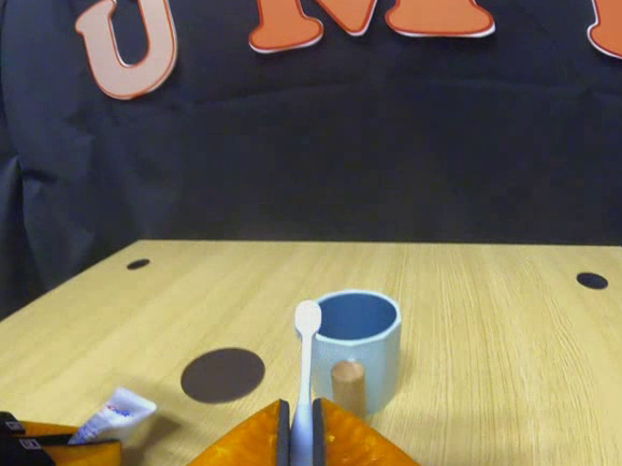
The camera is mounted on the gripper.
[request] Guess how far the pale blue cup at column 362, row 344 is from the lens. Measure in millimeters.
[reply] 231 mm
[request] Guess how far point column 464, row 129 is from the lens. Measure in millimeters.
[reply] 458 mm
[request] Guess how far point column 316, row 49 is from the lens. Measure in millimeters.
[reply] 457 mm
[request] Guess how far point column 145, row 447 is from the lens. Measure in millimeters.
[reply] 234 mm
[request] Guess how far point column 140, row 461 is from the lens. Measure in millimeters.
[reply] 216 mm
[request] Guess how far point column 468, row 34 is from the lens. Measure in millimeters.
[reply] 369 mm
